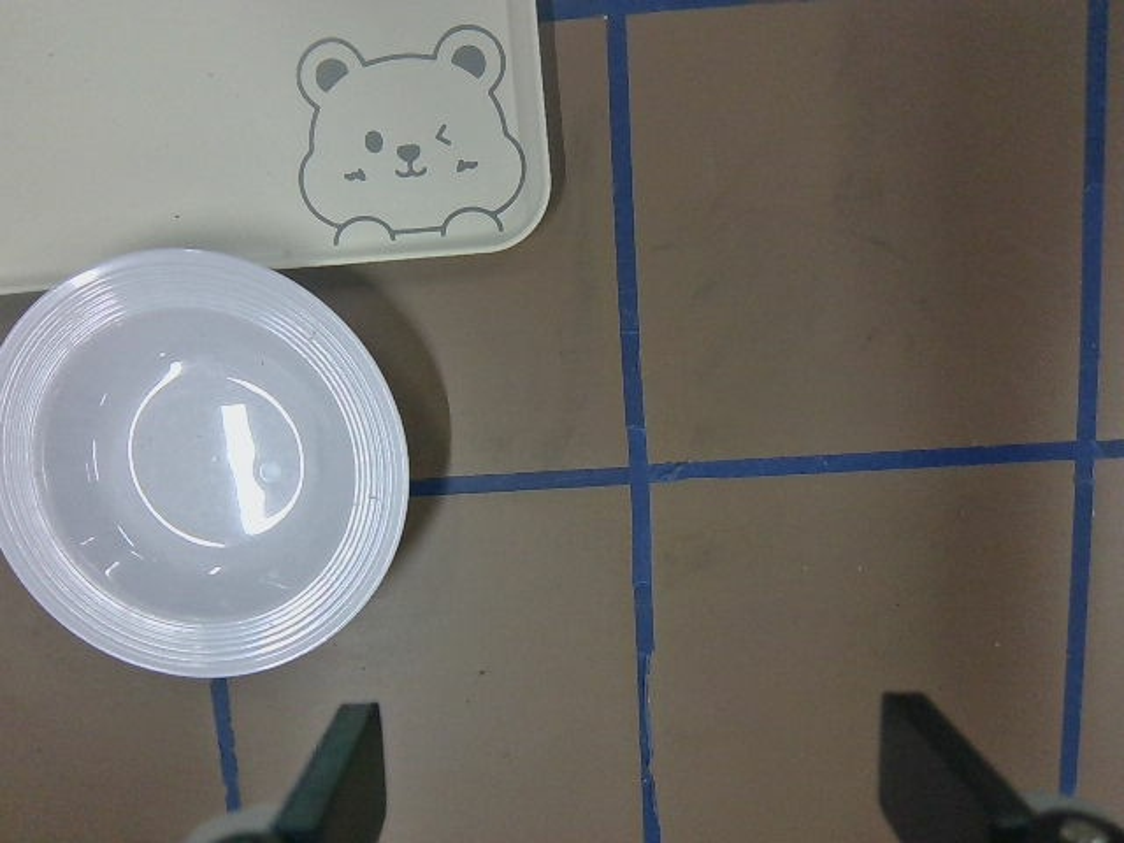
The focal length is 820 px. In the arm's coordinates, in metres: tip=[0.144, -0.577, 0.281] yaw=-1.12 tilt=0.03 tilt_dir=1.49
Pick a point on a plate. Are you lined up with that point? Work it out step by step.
Plate: pixel (204, 473)
Going straight down, the gripper lands at: (604, 478)
Offset right in the image ≈ -0.216 m
Offset up in the image ≈ 0.007 m
Image right, in the arm's axes = (cos(yaw), sin(yaw)) = (cos(-1.12), sin(-1.12)) = (0.436, -0.900)
Image up, in the arm's axes = (-sin(yaw), cos(yaw)) = (0.900, 0.436)
Move = offset right · image right + offset up · image up = -0.216 · (0.436, -0.900) + 0.007 · (0.900, 0.436) = (-0.088, 0.197) m
New position = tip + move = (0.144, -0.577) + (-0.088, 0.197) = (0.056, -0.380) m
Length of the move = √((-0.088)² + 0.197²) = 0.216 m
Lined up (within 0.02 m)? 0.216 ≥ 0.02, so no
